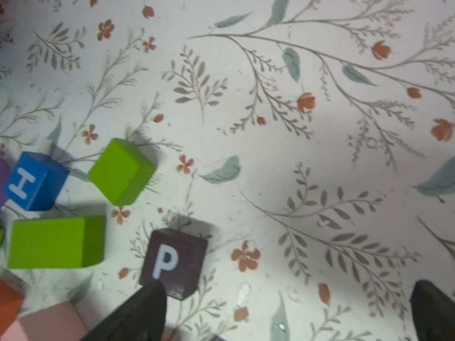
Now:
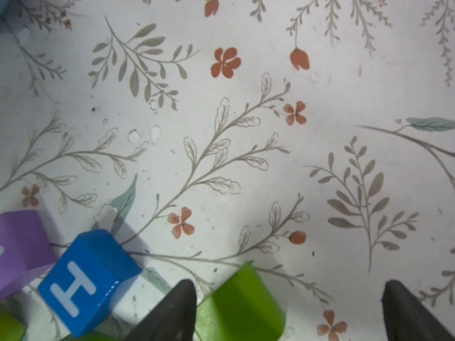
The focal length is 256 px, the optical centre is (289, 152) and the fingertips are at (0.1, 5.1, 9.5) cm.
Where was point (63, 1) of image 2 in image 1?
[7, 28]
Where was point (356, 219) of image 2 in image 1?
[192, 94]
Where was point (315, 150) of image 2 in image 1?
[163, 62]
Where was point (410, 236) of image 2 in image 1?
[224, 93]
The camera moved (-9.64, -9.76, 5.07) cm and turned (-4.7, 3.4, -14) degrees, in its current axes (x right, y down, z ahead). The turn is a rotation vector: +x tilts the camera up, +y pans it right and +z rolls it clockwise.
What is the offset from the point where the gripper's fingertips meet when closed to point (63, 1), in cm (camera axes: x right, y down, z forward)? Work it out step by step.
Match in image 1: (7, 28)
Lens distortion: small
With the camera's turn undone = (7, 28) rotated by (4.7, -3.4, 14) degrees = (0, -86)
Shift in y = -86 - 1 = -87 px
Pixels from centre = -86 - 152 = -238 px
Depth = (focal length * move down - pixels from centre * move ahead) / shift = (256 * (-9.76) - (-238) * 5.07) / (-87) = (-2498.56 - (-1206.66)) / (-87) = -1291.9 / (-87) = 14.8 cm
Right of the camera ~ -13.1 cm
Down from the camera ~ -8.2 cm
From the fingertips = (right, down, depth) - fingertips = (-13.1, -8.2, 14.8) - (0.1, 5.1, 9.5) = (-13.2, -13.3, 5.3) cm
Would the fingertips close on that exact spot? no
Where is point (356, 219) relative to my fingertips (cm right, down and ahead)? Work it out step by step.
Match in image 1: (192, 94)
Lens distortion: small
With the camera's turn undone = (192, 94) rotated by (4.7, -3.4, 14) degrees = (192, 45)
Shift in y = 45 - 219 = -174 px
Pixels from centre = 45 - 152 = -107 px
Depth = (focal length * move down - pixels from centre * move ahead) / shift = (256 * (-9.76) - (-107) * 5.07) / (-174) = (-2498.56 - (-542.49)) / (-174) = -1956.07 / (-174) = 11.2 cm
Right of the camera ~ 3.0 cm
Down from the camera ~ 2.7 cm
From the fingertips = (right, down, depth) - fingertips = (3.0, 2.7, 11.2) - (0.1, 5.1, 9.5) = (2.9, -2.4, 1.7) cm
Would the fingertips close on that exact spot? no
